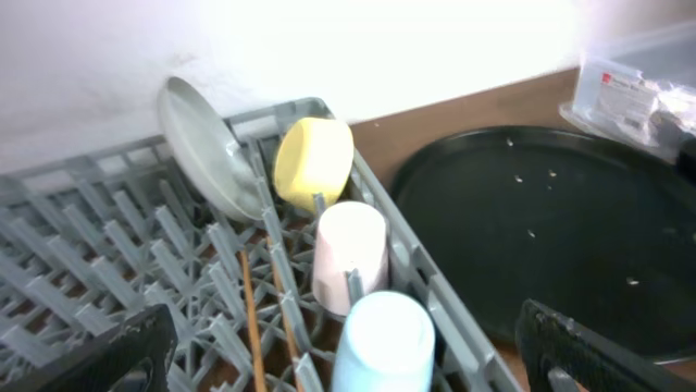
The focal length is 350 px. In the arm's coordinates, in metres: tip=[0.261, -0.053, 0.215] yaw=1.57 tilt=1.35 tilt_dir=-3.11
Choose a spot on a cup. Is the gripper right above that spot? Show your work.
Cup: pixel (385, 352)
Going straight down, the gripper lands: below the image
Gap right in the image ≈ 0.008 m
Gap up in the image ≈ 0.053 m
Image right, in the arm's axes = (cos(yaw), sin(yaw)) = (cos(1.57), sin(1.57)) = (0.001, 1.000)
Image up, in the arm's axes = (-sin(yaw), cos(yaw)) = (-1.000, 0.001)
Move = gap right × image right + gap up × image up = 0.008 × (0.001, 1.000) + 0.053 × (-1.000, 0.001) = (-0.053, 0.008) m
Goal = tip + move = (0.261, -0.053) + (-0.053, 0.008) = (0.208, -0.045) m
Length of the move = √((-0.053)² + 0.008²) = 0.054 m
Lined up (within 0.02 m)? 0.054 ≥ 0.02, so no
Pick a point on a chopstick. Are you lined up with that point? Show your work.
Chopstick: pixel (259, 375)
Going straight down, the gripper lands: below the image
Gap right in the image ≈ -0.098 m
Gap up in the image ≈ 0.081 m
Image right, in the arm's axes = (cos(yaw), sin(yaw)) = (cos(1.57), sin(1.57)) = (0.001, 1.000)
Image up, in the arm's axes = (-sin(yaw), cos(yaw)) = (-1.000, 0.001)
Move = gap right × image right + gap up × image up = -0.098 × (0.001, 1.000) + 0.081 × (-1.000, 0.001) = (-0.081, -0.098) m
Goal = tip + move = (0.261, -0.053) + (-0.081, -0.098) = (0.180, -0.151) m
Length of the move = √((-0.081)² + (-0.098)²) = 0.127 m
Lined up (within 0.02 m)? 0.127 ≥ 0.02, so no
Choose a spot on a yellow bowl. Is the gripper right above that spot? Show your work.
Yellow bowl: pixel (315, 151)
Going straight down, the gripper lands: below the image
Gap right in the image ≈ -0.048 m
Gap up in the image ≈ 0.264 m
Image right, in the arm's axes = (cos(yaw), sin(yaw)) = (cos(1.57), sin(1.57)) = (0.001, 1.000)
Image up, in the arm's axes = (-sin(yaw), cos(yaw)) = (-1.000, 0.001)
Move = gap right × image right + gap up × image up = -0.048 × (0.001, 1.000) + 0.264 × (-1.000, 0.001) = (-0.264, -0.048) m
Goal = tip + move = (0.261, -0.053) + (-0.264, -0.048) = (-0.003, -0.101) m
Length of the move = √((-0.264)² + (-0.048)²) = 0.268 m
Lined up (within 0.02 m)? 0.268 ≥ 0.02, so no
